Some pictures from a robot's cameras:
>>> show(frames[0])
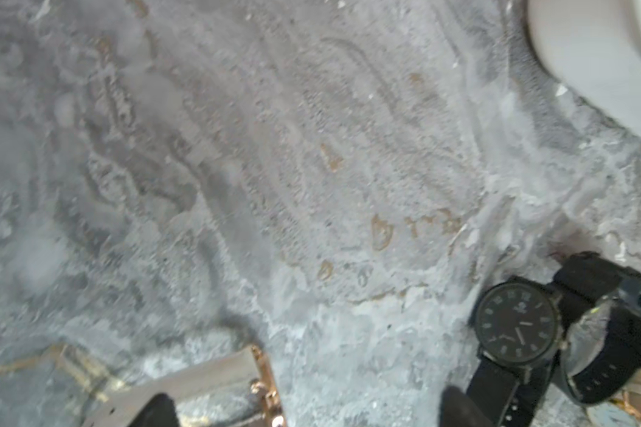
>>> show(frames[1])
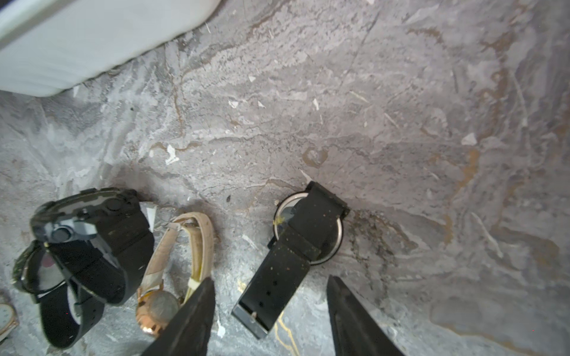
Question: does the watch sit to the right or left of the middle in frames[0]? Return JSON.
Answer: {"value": "right"}

